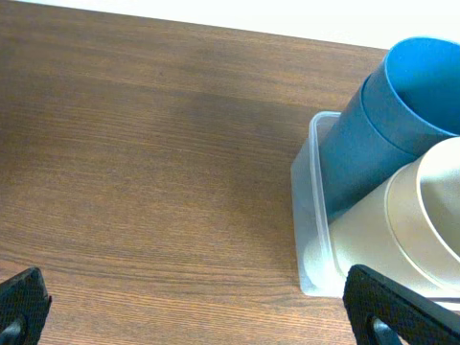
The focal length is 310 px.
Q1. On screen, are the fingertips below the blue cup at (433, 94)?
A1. yes

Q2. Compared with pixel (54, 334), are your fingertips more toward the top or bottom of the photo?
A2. top

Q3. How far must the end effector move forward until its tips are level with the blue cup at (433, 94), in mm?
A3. 197 mm

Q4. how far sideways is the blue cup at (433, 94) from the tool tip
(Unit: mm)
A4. right by 201 mm

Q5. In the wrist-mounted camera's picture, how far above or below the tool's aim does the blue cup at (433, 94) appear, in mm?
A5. up by 17 mm

